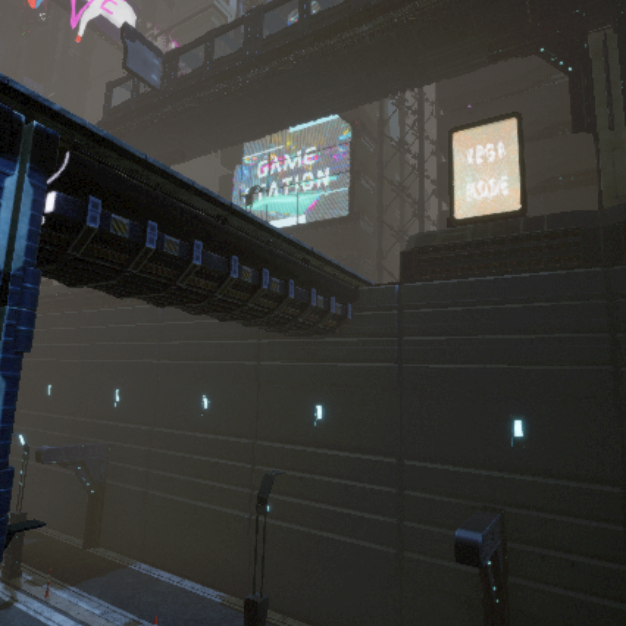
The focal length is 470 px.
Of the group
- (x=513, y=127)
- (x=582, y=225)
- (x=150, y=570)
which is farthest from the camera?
(x=513, y=127)

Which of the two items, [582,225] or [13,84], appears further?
[582,225]

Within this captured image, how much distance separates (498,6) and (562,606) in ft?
67.6

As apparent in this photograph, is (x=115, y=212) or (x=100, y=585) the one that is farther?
(x=100, y=585)

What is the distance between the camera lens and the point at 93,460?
22020 mm

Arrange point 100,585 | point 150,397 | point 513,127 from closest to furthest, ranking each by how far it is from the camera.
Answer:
point 100,585, point 150,397, point 513,127

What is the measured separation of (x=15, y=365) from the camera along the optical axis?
260 inches

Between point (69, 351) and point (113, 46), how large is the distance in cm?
4330

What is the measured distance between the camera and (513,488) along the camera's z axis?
570 inches

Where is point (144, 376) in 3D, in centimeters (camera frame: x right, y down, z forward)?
(-842, 316, 2258)

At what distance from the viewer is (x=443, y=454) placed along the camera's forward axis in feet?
51.6

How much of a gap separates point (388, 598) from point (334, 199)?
22.9 meters

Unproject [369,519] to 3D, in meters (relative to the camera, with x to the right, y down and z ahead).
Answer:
(1.80, 6.94, 16.28)

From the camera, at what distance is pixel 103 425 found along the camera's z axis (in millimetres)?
23409

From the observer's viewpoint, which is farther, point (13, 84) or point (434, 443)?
point (434, 443)

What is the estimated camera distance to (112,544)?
72.4ft

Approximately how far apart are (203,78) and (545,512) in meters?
24.1

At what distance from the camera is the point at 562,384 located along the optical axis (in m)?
14.3

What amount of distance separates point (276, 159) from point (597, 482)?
90.9ft

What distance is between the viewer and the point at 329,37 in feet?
70.2

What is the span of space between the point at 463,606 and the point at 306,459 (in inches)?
255

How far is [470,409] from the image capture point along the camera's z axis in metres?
15.6

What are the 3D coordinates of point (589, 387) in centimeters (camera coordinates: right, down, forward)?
(757, 204, 1402)
